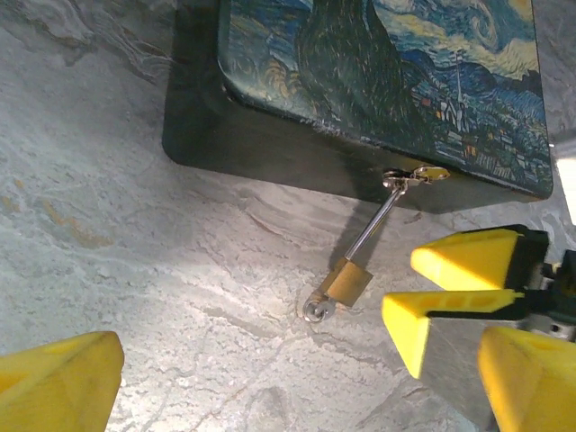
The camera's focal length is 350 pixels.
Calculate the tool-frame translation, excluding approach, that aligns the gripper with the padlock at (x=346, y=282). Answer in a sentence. Shift 3.1 cm right and 5.7 cm down.
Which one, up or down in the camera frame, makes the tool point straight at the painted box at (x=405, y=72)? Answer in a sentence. Shift up.
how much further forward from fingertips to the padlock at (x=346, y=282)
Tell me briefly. 10.9 cm in the pointing direction.
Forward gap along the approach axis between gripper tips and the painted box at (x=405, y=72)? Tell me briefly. Approx. 11.6 cm.
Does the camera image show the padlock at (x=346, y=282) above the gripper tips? Yes.
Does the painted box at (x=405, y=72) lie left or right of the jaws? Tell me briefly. Right, no doubt.
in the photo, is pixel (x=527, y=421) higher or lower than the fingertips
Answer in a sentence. In the photo, pixel (x=527, y=421) appears lower than the fingertips.
